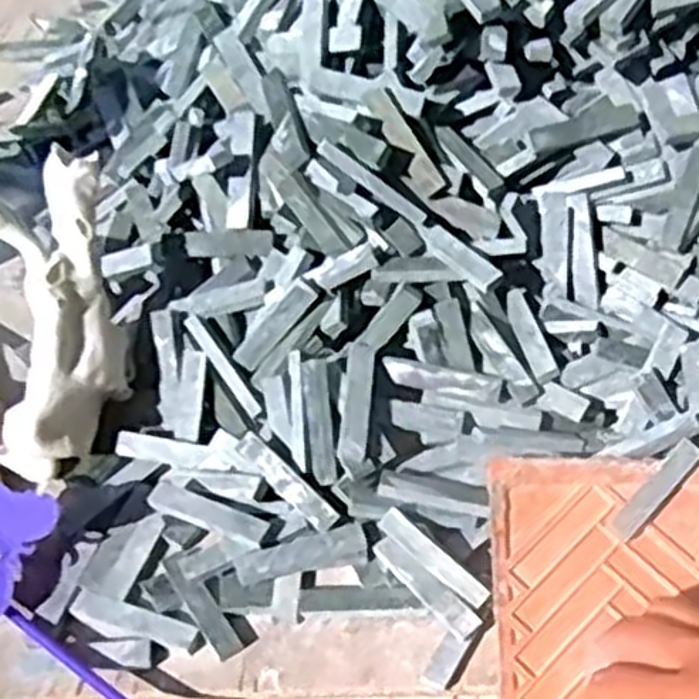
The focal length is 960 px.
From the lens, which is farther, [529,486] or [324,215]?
[324,215]

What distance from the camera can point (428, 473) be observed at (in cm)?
48.8

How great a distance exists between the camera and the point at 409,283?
506 millimetres

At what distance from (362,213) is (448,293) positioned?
2.35 inches

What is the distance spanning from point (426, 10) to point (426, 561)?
278mm

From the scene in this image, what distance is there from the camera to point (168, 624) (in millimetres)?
458

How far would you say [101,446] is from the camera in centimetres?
52.3

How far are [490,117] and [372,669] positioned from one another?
1.006 feet

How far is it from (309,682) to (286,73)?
0.32 metres

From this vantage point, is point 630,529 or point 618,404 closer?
point 630,529

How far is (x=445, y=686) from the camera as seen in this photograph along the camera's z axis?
1.404 ft

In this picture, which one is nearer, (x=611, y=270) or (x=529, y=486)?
(x=529, y=486)

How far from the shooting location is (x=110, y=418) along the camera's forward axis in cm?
52.8

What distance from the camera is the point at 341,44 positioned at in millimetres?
538

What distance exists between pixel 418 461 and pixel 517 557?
0.257 ft

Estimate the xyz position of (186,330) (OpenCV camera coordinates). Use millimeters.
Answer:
(-84, -9, 523)

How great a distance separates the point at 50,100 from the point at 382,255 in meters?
0.35

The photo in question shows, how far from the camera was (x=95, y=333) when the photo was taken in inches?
19.80

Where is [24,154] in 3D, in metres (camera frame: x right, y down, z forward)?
(-0.214, -0.127, 0.692)

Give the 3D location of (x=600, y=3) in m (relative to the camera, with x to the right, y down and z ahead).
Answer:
(0.130, -0.177, 0.506)

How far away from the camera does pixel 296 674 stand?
444 mm
